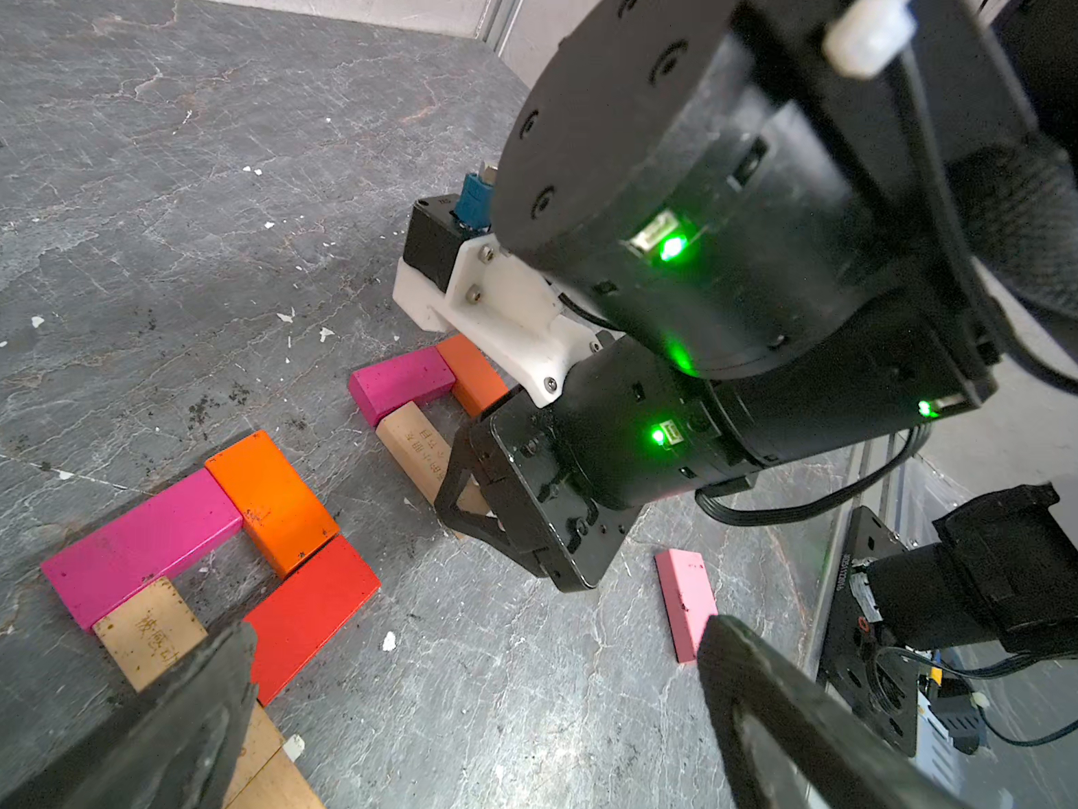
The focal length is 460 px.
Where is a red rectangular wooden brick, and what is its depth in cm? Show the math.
Pixel: (314, 613)
Opposite edges: (273, 592), (326, 643)
Size in pixels = sqrt((326 - 273)^2 + (643 - 592)^2) = 74 px
Real size: about 2.9 cm
Depth = focal length * real size / size in pixels = 460 * 2.9 / 74 = 18.0 cm
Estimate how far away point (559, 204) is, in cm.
8.1
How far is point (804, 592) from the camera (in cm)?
34.9
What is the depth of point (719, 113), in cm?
6.5
